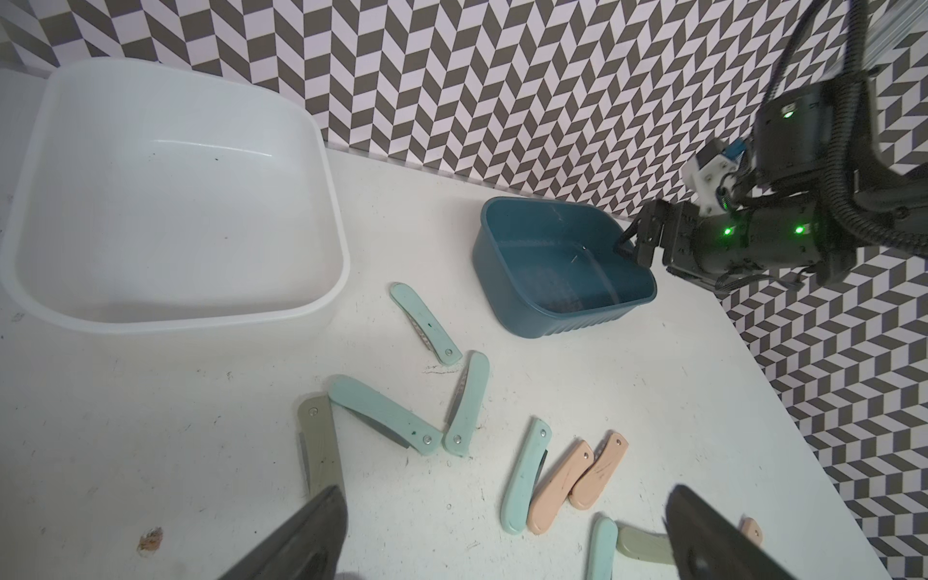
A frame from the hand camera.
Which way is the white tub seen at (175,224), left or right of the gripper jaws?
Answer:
Left.
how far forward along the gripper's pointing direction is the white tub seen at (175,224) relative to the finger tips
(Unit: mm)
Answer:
212 mm.
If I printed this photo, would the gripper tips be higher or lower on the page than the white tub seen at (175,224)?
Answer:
Lower.
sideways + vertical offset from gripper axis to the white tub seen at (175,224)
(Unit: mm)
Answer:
267 mm to the left, then 25 mm up.
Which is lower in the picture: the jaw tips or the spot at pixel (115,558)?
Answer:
The spot at pixel (115,558).
